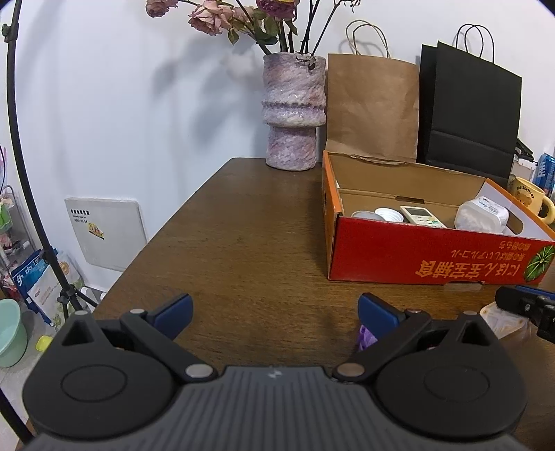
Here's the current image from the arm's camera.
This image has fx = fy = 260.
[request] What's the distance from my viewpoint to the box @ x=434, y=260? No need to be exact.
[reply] 0.21 m.
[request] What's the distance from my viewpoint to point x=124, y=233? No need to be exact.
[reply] 0.82 m.
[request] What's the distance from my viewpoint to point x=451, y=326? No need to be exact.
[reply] 0.08 m.
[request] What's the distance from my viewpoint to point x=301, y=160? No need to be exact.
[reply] 0.51 m.
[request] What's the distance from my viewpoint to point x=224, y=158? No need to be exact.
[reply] 0.65 m.
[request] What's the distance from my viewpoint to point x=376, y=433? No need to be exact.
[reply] 0.04 m.
